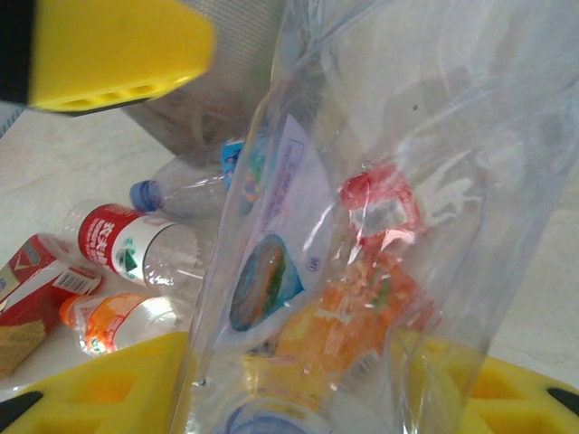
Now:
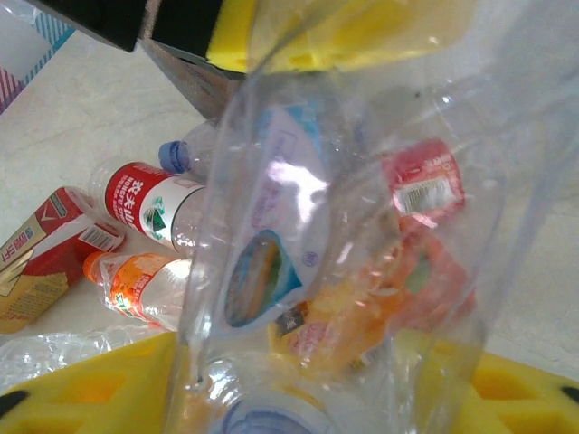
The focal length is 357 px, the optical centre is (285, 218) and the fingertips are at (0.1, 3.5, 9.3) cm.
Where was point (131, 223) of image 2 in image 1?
[105, 265]
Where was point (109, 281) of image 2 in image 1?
[83, 325]
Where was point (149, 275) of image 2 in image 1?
[122, 316]
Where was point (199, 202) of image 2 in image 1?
[169, 240]
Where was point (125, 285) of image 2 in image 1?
[99, 328]
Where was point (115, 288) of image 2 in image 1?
[89, 332]
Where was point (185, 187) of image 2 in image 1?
[154, 226]
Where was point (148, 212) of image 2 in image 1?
[120, 253]
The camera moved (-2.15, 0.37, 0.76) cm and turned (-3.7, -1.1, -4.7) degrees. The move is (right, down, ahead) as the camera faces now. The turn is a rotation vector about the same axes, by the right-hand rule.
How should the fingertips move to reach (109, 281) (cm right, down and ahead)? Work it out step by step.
Match in image 1: (83, 325)
Lens distortion: small
With the camera's turn undone = (83, 325) rotated by (3.7, 1.1, 4.7) degrees = (88, 283)
Parallax in x = 88 − 109 = -21 px
Pixels from centre = 88 − 285 = -197 px
Depth = (focal length × move right − pixels from centre × move ahead) ÷ parallax = (357 × (-2.15) − (-197) × 0.76) ÷ (-21) = (-767.55 − (-149.72)) ÷ (-21) = -617.83 ÷ (-21) = 29.4 cm
Right of the camera ≈ -14.7 cm
Down from the camera ≈ 5.3 cm
Offset = (right, down, depth) − fingertips = (-14.7, 5.3, 29.4) − (0.1, 3.5, 9.3) = (-14.8, 1.8, 20.1) cm
Would closing now pinch that exact spot? no
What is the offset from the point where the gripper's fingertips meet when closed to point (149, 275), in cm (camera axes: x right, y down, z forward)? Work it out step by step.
Match in image 1: (122, 316)
Lens distortion: small
With the camera's turn undone = (122, 316) rotated by (3.7, 1.1, 4.7) degrees = (126, 278)
Parallax in x = 126 − 149 = -23 px
Pixels from centre = 126 − 285 = -159 px
Depth = (focal length × move right − pixels from centre × move ahead) ÷ parallax = (357 × (-2.15) − (-159) × 0.76) ÷ (-23) = (-767.55 − (-120.84)) ÷ (-23) = -646.71 ÷ (-23) = 28.1 cm
Right of the camera = (x − centre x) × depth ÷ focal length = (149 − 285) × 28.1 ÷ 357 = -10.7 cm
Down from the camera = (y − centre y) × depth ÷ focal length = (275 − 218) × 28.1 ÷ 357 = 4.5 cm
Offset = (right, down, depth) − fingertips = (-10.7, 4.5, 28.1) − (0.1, 3.5, 9.3) = (-10.8, 1.0, 18.8) cm
Would closing now pinch that exact spot? no
